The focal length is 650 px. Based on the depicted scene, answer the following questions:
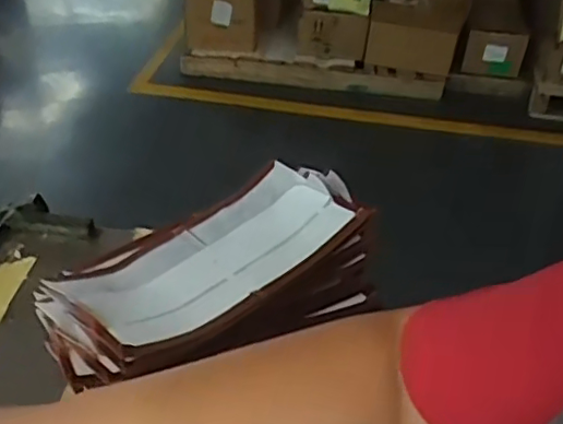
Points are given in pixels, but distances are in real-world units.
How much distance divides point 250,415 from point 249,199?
211 mm

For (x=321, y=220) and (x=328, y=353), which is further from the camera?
(x=321, y=220)

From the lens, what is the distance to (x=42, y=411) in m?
0.336

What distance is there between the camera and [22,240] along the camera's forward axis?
57.7 cm

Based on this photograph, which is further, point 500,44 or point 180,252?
point 500,44

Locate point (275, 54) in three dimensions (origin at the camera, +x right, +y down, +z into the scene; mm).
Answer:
(-26, -662, 2747)

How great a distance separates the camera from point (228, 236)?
49.9 centimetres

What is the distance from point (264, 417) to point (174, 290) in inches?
5.03

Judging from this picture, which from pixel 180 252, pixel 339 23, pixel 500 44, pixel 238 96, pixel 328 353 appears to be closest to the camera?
pixel 328 353

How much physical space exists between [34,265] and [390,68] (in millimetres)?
2169

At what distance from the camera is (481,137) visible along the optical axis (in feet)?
7.989

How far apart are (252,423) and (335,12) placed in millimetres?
2213

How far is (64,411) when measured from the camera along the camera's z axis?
337 mm

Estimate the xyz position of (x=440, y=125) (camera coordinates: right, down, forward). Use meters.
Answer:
(0.610, -0.333, 2.535)

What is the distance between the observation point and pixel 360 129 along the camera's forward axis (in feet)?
9.157

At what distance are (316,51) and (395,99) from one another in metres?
0.371

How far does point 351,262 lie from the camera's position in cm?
50.6

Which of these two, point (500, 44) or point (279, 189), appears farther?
point (500, 44)

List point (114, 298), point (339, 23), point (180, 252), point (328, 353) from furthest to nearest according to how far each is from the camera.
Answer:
1. point (339, 23)
2. point (180, 252)
3. point (114, 298)
4. point (328, 353)

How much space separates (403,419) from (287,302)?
119mm

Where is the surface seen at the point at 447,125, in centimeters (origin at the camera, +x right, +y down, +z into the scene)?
(64.0, -33.4, 254.0)

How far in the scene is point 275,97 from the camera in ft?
9.012

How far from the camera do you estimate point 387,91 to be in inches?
103.28
